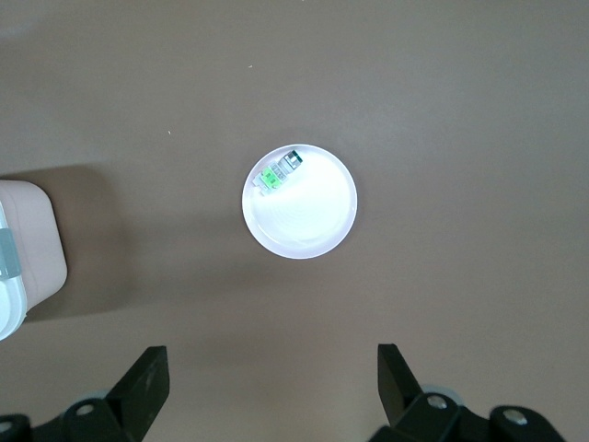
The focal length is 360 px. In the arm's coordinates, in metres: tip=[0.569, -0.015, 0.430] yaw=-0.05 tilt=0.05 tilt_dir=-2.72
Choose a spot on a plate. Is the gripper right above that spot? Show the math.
Plate: pixel (299, 221)
Spot straight below the gripper: (298, 222)
Error right in the image ≈ 0.002 m
Error up in the image ≈ 0.001 m
Image right, in the arm's axes = (cos(yaw), sin(yaw)) = (cos(-0.05), sin(-0.05)) = (0.999, -0.050)
Image up, in the arm's axes = (-sin(yaw), cos(yaw)) = (0.050, 0.999)
Move = error right × image right + error up × image up = 0.002 × (0.999, -0.050) + 0.001 × (0.050, 0.999) = (0.002, 0.001) m
Target = tip + move = (0.569, -0.015) + (0.002, 0.001) = (0.571, -0.014) m
Length of the move = √(0.002² + 0.001²) = 0.002 m
Lined up (within 0.02 m)? 0.002 < 0.02, so yes
